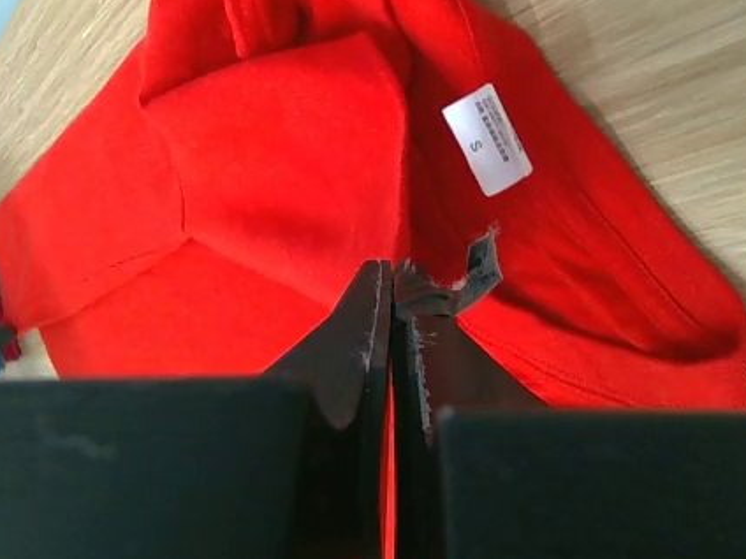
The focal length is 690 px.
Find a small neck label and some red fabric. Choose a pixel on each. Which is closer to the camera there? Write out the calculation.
Small neck label: at (481, 127), depth ≈ 17.5 cm
Red fabric: at (270, 146), depth ≈ 26.8 cm
Depths: 17.5 < 26.8
Answer: small neck label
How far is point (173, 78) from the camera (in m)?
0.297
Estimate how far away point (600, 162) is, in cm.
19.9
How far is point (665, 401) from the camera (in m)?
0.202
